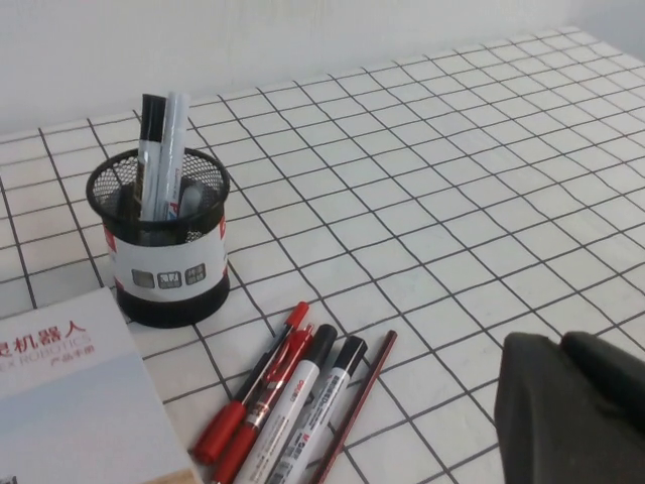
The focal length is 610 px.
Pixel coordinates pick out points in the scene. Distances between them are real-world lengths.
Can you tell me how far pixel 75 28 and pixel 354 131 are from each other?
29.3 cm

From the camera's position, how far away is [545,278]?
499mm

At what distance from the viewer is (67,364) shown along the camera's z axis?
0.337m

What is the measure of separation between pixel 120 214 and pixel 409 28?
0.520 m

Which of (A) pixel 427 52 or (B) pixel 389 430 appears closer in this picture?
(B) pixel 389 430

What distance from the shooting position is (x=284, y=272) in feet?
1.606

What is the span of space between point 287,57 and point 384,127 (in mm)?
151

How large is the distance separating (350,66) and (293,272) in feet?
1.257

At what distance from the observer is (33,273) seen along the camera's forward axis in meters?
0.476

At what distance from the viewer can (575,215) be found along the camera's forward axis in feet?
1.854

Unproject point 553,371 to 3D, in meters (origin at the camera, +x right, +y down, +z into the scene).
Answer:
(0.036, 0.019, 0.094)

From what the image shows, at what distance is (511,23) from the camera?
0.861 metres

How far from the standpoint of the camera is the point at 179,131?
1.371 ft

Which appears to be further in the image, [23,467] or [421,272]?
[421,272]

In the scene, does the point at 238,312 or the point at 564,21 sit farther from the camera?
the point at 564,21

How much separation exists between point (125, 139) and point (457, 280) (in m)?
0.361

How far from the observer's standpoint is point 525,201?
22.82 inches

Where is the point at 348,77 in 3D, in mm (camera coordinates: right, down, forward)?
(40, -214, 756)

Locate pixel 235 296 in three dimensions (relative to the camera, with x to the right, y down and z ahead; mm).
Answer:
(-62, 36, 467)

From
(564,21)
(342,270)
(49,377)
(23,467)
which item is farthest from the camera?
(564,21)

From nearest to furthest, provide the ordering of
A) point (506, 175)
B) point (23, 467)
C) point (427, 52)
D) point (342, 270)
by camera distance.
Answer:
1. point (23, 467)
2. point (342, 270)
3. point (506, 175)
4. point (427, 52)

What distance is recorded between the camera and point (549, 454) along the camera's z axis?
7.3 centimetres

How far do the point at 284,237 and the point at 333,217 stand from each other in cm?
5.2
